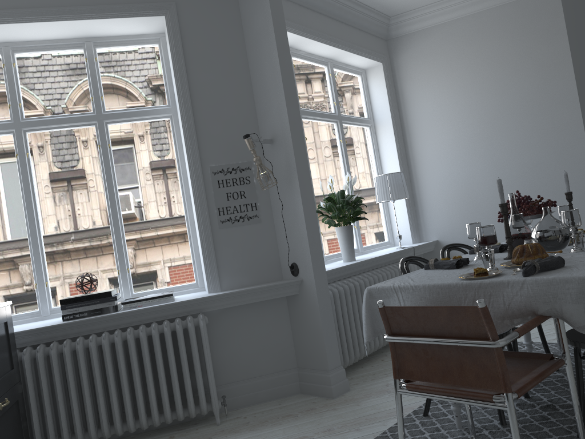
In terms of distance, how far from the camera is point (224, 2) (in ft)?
12.4

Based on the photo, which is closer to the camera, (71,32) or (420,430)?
(420,430)

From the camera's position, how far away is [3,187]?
3.66 meters

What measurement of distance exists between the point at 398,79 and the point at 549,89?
155cm

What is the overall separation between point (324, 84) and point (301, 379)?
294 cm

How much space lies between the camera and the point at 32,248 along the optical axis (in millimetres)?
3648

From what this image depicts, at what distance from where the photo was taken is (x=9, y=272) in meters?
3.64

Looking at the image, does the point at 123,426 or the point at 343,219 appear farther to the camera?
the point at 343,219

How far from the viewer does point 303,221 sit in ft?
11.6

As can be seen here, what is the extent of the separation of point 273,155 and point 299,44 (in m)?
1.52

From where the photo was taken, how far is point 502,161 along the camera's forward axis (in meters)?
5.32

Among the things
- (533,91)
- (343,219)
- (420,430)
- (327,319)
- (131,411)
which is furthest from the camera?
(533,91)

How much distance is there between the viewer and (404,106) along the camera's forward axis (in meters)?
5.71

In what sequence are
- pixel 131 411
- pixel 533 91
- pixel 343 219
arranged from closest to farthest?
pixel 131 411, pixel 343 219, pixel 533 91

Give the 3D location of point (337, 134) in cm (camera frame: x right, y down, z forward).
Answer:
(46, -87, 518)

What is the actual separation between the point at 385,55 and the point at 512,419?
4.71m

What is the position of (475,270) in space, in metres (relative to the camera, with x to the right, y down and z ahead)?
(0.81, 0.22, 2.25)

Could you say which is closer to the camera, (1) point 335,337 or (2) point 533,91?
(1) point 335,337

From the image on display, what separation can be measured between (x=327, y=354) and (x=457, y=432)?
3.56ft

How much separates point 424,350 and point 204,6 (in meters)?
2.96

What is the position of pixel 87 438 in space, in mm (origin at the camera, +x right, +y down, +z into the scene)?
(-1301, 1388, 3209)

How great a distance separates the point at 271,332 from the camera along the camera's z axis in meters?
3.70

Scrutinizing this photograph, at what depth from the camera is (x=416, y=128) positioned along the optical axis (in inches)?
223
